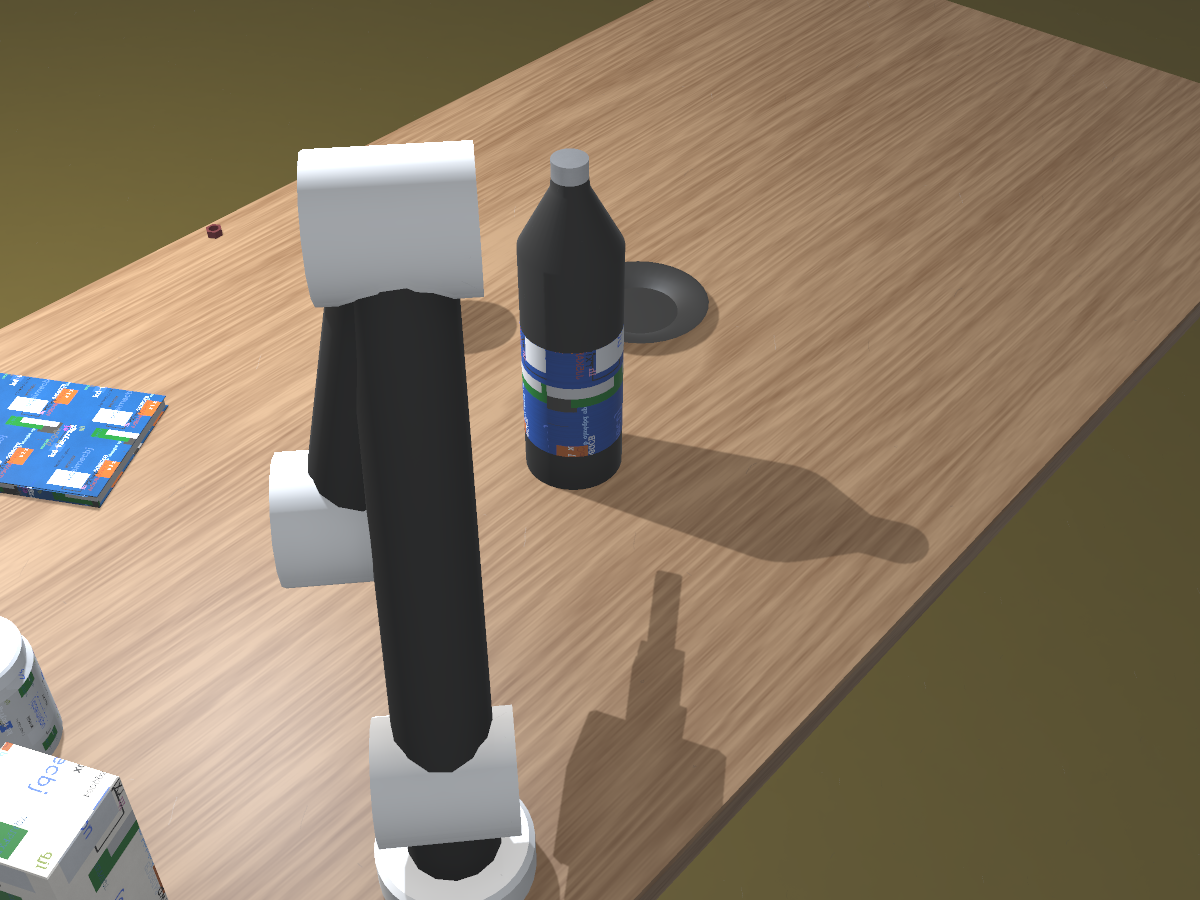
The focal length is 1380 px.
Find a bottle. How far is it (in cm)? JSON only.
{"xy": [572, 330], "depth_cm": 111.8}
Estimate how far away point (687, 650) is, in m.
1.101
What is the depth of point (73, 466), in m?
1.240
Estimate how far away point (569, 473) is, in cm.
122.5
